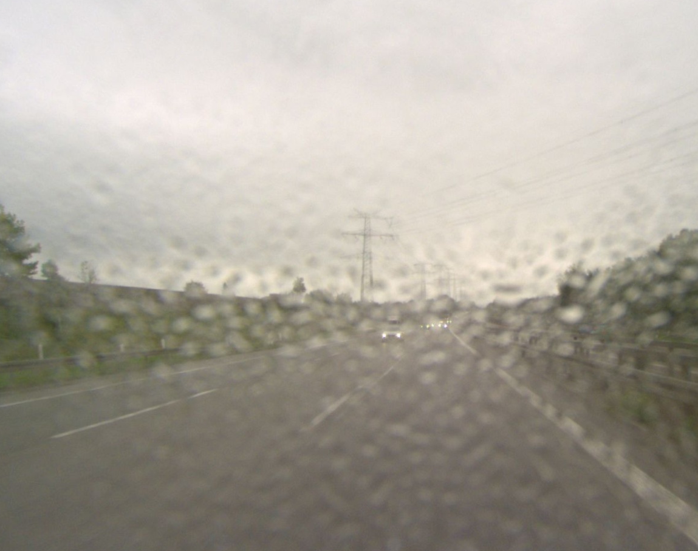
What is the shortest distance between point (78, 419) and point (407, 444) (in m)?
7.26

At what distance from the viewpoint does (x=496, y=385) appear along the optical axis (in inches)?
528

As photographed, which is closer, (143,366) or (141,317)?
(143,366)

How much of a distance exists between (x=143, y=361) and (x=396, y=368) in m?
15.1

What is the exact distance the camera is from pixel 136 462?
293 inches

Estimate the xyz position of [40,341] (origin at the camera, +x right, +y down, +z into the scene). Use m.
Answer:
(-19.49, 4.59, 39.35)

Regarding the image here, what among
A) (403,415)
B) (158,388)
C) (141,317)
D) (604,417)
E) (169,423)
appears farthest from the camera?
(141,317)

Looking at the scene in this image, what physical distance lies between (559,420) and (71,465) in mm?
7048

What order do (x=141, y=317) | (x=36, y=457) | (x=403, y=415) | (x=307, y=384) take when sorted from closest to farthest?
(x=36, y=457)
(x=403, y=415)
(x=307, y=384)
(x=141, y=317)

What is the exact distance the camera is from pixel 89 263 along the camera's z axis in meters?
55.9

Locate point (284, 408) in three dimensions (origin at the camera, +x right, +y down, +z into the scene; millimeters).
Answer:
(-1211, 2772, 11455)

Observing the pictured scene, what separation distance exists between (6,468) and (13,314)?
3682 centimetres

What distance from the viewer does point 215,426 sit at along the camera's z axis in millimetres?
9713

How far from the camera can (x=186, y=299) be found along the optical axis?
6186 centimetres

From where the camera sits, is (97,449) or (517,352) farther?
(517,352)

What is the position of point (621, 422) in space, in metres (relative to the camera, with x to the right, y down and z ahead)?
(4.27, 2.28, 7.87)

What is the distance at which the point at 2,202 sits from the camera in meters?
53.7

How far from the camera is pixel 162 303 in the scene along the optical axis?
189 ft

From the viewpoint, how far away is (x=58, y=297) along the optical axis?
4061 cm

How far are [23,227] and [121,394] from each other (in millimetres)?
44853

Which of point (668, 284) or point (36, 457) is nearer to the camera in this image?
point (36, 457)

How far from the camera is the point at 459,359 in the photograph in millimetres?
22968

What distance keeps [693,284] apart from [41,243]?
75.3 m
